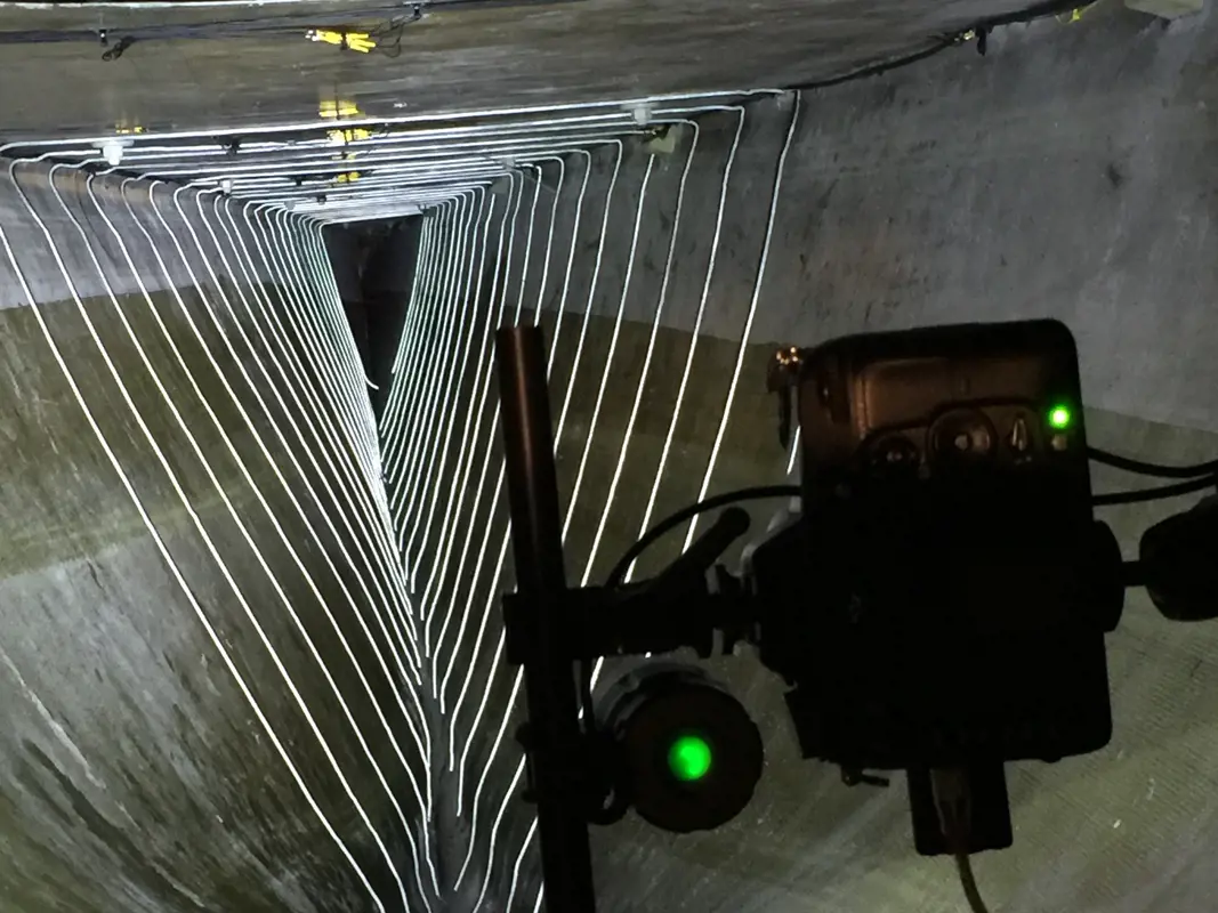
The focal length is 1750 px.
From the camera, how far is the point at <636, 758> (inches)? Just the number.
21.9
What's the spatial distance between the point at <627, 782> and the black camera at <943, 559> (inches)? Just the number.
4.9
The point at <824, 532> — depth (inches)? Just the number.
22.3
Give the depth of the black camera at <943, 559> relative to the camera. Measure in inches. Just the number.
22.2
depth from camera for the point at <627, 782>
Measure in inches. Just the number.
21.8
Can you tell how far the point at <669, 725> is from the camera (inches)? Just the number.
22.0
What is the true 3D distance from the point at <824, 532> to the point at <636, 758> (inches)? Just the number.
3.7
